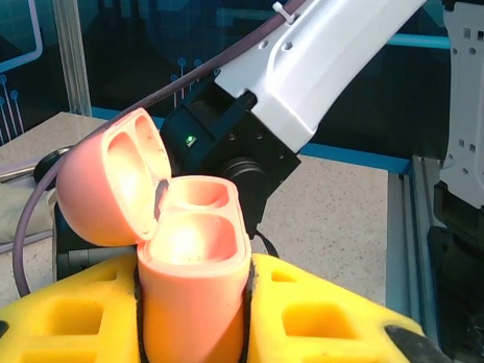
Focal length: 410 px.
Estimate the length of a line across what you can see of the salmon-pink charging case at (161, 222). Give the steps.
True span: about 4.8 cm
Opposite edges: (106, 129), (239, 353)
Apparent span = sqrt((239 - 106)^2 + (353 - 129)^2) = 261 px
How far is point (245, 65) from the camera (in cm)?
24.7
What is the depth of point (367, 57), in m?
0.247
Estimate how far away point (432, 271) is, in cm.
48.2
